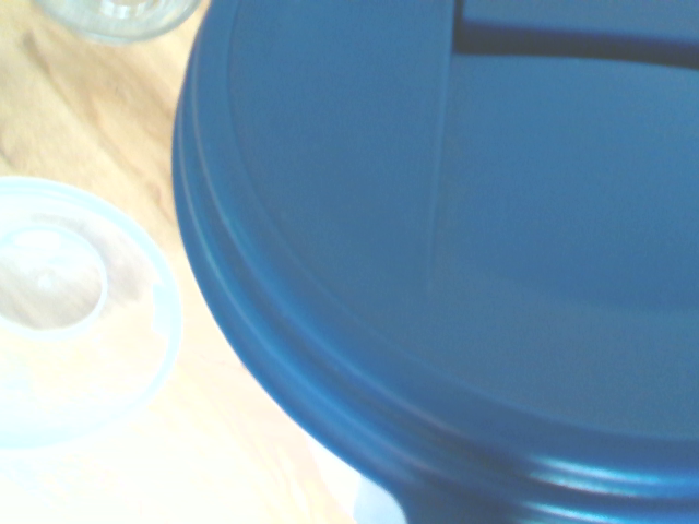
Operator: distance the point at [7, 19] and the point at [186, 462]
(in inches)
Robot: The point at [7, 19] and the point at [186, 462] sit about 12.8 inches from each other.
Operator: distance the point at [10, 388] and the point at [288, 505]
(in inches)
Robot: The point at [10, 388] and the point at [288, 505] sit about 9.1 inches from each other.
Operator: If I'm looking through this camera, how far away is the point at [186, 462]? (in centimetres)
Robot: The point at [186, 462] lies at roughly 50.3 centimetres from the camera.
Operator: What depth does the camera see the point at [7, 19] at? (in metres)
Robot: The distance between the lens and the point at [7, 19] is 0.401 metres.
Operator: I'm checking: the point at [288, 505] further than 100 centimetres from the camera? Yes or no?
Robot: No
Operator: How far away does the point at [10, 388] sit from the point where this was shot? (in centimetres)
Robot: Seen from the camera, the point at [10, 388] lies at a depth of 44.5 centimetres.
